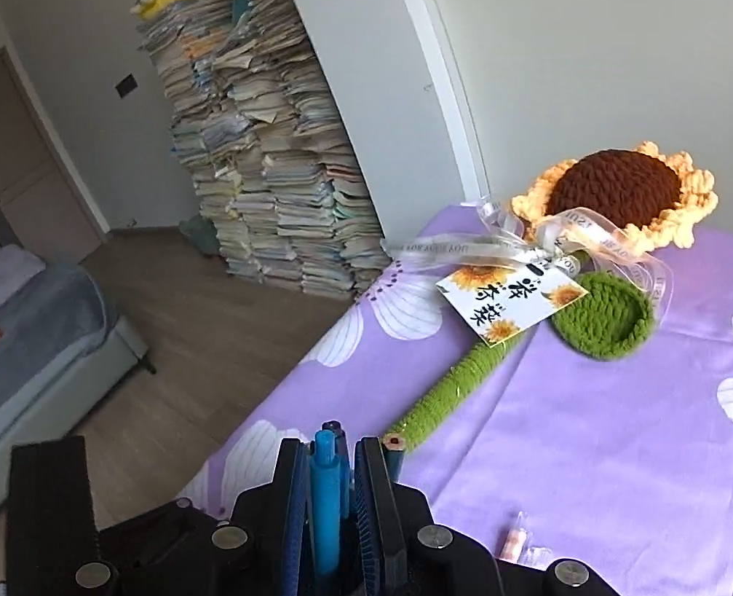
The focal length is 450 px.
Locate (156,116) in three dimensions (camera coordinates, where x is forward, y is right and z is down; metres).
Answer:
(1.949, -1.025, -0.936)

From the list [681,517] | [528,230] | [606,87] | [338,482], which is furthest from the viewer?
[606,87]

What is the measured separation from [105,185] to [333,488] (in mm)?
3492

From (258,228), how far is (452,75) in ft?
3.129

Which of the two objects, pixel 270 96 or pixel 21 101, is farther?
pixel 21 101

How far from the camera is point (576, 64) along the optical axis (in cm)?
58.6

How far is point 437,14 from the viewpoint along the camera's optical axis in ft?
2.164

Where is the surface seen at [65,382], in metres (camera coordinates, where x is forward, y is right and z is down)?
(1.172, -0.948, 0.254)

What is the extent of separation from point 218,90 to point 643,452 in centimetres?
131.8

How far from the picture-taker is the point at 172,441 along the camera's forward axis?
3.690 ft

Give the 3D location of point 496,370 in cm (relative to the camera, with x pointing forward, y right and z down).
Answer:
(32.4, 9.8, 5.3)

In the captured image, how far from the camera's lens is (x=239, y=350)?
1377 mm

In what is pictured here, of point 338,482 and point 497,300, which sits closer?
point 338,482

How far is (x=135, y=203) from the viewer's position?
2.725 m

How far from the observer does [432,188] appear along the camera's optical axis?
2.785 feet

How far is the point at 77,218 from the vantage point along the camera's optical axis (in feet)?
10.495

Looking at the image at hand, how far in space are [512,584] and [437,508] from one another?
199mm

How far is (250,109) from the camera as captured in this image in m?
1.133

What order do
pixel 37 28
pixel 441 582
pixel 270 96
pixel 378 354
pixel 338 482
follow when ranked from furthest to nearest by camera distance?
pixel 37 28
pixel 270 96
pixel 378 354
pixel 338 482
pixel 441 582

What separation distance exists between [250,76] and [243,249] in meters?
0.733

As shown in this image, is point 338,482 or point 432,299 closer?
point 338,482

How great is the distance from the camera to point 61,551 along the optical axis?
0.075m

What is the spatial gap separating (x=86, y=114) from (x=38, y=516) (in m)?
3.172
